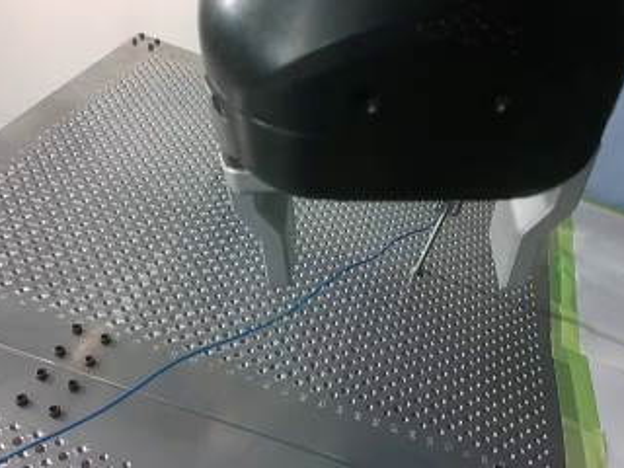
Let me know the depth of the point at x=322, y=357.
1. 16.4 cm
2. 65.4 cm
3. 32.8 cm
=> 2.
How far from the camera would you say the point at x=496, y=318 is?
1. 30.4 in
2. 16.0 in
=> 1.
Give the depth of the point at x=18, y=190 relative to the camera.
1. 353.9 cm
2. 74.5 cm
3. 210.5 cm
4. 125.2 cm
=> 2.
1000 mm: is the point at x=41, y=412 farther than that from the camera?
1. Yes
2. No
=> 2.
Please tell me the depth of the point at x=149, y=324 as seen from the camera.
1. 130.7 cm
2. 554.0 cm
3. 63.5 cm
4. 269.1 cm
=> 3.
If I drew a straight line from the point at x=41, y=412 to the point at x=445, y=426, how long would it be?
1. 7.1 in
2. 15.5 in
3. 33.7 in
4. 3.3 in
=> 2.
